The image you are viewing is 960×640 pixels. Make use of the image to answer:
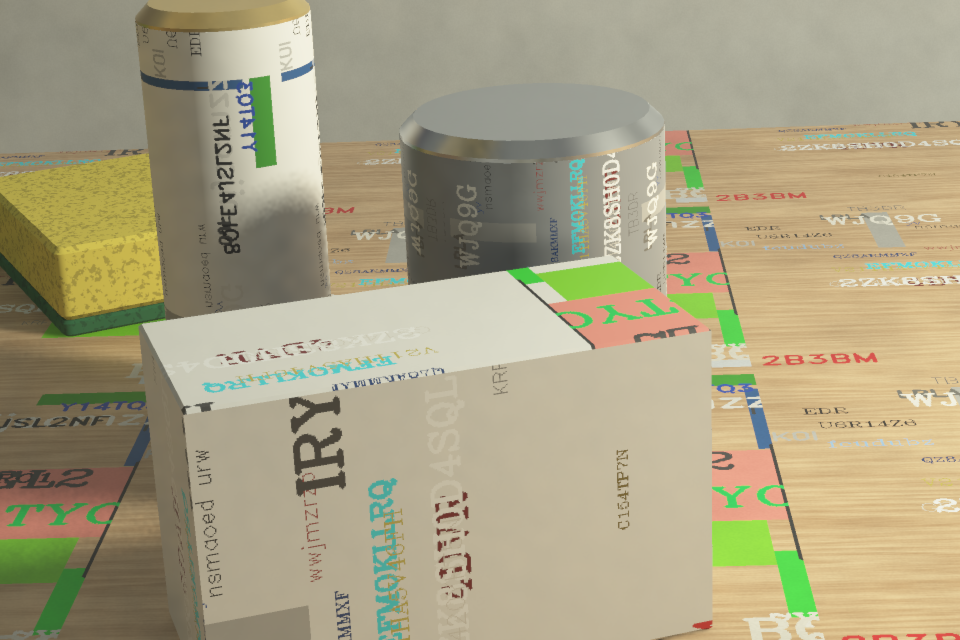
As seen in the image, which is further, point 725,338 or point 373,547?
point 725,338

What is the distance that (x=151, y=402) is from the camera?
1.601ft

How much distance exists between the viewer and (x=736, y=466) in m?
0.590

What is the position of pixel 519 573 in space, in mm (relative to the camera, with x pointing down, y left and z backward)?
(60, -9, -475)

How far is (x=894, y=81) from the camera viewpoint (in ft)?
3.788

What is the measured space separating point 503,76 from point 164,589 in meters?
0.672

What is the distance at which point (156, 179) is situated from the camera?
2.007 feet

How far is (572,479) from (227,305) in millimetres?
177

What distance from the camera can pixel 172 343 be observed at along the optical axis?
0.476 metres

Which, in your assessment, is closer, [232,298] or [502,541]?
[502,541]

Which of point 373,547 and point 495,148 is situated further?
point 495,148

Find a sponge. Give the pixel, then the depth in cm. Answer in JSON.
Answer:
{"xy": [84, 243], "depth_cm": 71.6}

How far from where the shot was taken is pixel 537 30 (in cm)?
115.1

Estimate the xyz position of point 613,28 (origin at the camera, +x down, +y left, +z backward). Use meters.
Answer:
(-0.168, -0.077, -1.149)

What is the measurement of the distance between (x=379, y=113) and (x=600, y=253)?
0.650 m

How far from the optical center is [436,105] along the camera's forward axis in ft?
1.856

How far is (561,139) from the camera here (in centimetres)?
52.5

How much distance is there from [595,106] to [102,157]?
458 mm
